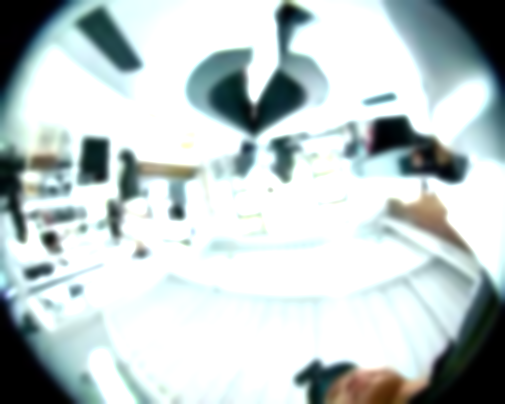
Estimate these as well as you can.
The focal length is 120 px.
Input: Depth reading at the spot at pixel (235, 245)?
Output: 385 centimeters
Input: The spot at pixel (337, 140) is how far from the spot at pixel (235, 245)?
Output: 436 centimeters
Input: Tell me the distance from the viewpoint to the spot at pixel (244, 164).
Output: 207 centimeters
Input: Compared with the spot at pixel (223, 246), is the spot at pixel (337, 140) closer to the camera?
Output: yes
